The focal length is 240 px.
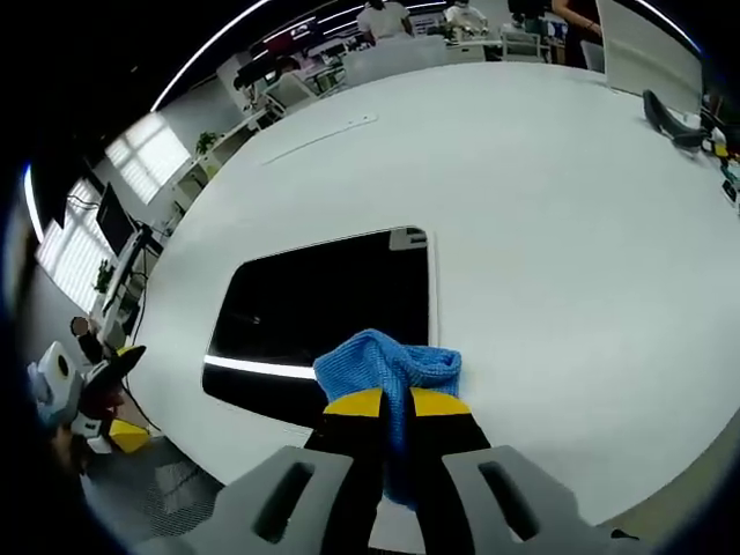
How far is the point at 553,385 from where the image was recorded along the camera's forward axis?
10.6 centimetres

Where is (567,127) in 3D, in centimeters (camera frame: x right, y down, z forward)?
(27.7, -23.2, 23.3)

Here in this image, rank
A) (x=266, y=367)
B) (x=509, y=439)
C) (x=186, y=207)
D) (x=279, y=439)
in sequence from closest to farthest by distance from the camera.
(x=509, y=439), (x=279, y=439), (x=266, y=367), (x=186, y=207)

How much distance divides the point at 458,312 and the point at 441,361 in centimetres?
4.8

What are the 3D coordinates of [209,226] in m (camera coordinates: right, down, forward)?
(-0.375, -0.118, 0.416)

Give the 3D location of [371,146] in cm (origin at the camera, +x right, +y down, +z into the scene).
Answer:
(-1.9, -20.9, 33.6)

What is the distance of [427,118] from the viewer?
34.4cm

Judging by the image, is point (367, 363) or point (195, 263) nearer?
point (367, 363)

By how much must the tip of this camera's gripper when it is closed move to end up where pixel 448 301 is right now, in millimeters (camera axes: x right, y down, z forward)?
(31, -42, 31)

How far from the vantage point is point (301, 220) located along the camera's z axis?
27.6 cm

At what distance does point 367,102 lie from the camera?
0.528 m

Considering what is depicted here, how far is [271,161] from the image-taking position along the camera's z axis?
1.610ft

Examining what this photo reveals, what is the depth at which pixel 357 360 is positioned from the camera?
123mm

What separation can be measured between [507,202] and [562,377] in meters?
0.151

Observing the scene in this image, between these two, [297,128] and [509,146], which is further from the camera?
[297,128]

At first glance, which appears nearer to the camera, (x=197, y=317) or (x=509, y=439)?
(x=509, y=439)

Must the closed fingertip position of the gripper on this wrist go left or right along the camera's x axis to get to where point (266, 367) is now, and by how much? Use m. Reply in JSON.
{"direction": "left", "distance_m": 0.106}

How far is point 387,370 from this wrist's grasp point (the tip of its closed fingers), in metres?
0.023

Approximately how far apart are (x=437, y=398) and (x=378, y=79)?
115.7cm

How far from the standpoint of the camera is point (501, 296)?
0.148 metres

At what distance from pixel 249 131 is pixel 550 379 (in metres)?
4.453

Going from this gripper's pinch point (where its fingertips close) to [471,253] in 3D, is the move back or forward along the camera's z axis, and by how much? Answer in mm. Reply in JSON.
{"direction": "forward", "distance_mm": 46}

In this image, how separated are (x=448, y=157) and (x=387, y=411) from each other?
0.267 m

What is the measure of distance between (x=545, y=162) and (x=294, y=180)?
1.194 feet

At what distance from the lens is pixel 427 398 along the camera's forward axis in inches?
3.76

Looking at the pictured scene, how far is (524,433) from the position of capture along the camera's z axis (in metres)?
0.099

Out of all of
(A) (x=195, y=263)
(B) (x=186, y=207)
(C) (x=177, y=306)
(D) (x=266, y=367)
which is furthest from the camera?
(B) (x=186, y=207)
